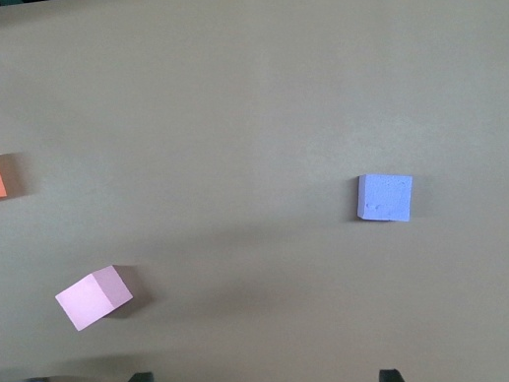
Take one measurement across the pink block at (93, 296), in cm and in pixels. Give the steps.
True size: about 5.9 cm
Edges: (82, 278), (105, 315)
Size in the image = sqrt((105 - 82)^2 + (315 - 278)^2) = 44 px
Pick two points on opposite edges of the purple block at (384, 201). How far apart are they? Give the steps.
True size: about 5.8 cm
Edges: (383, 219), (386, 174)
Size in the image = sqrt((386 - 383)^2 + (219 - 174)^2) = 45 px
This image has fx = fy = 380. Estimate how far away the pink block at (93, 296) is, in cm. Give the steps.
Distance from the camera = focal length * true size / size in the image = 380 * 5.9 / 44 = 51.0 cm
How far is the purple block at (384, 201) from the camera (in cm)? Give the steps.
Distance from the camera = focal length * true size / size in the image = 380 * 5.8 / 45 = 49.0 cm
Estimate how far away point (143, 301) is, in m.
0.582
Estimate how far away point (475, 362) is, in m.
0.580
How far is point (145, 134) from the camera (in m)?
0.551
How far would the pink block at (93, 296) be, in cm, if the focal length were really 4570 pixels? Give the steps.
Distance from the camera = focal length * true size / size in the image = 4570 * 5.9 / 44 = 612.8 cm
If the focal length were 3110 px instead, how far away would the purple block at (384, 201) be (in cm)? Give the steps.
Distance from the camera = focal length * true size / size in the image = 3110 * 5.8 / 45 = 400.8 cm
